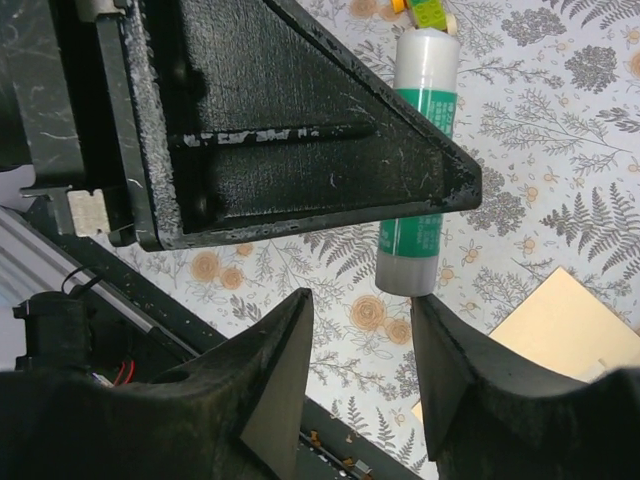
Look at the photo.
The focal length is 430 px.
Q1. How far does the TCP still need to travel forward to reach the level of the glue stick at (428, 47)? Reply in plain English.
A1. The fingertips would draw level with the glue stick at (428, 47) after a forward move of 32 millimeters.

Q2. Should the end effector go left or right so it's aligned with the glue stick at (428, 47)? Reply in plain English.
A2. In the photo, the glue stick at (428, 47) is found to the right of the gripper.

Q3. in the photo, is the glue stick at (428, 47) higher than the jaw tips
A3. Yes.

